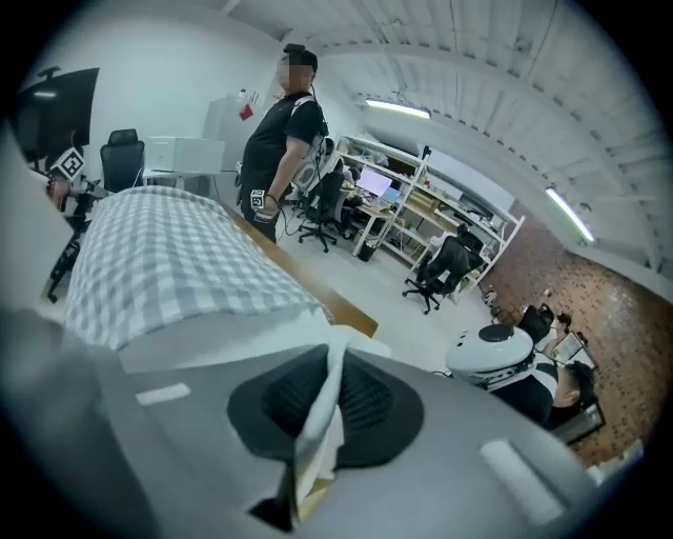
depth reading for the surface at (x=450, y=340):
139.7 cm
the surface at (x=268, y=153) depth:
71.4 cm
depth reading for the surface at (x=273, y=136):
68.5 cm
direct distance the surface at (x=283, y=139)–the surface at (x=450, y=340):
222.2 cm
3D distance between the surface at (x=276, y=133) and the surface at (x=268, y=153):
11.6 cm
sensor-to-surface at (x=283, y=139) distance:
70.8 cm
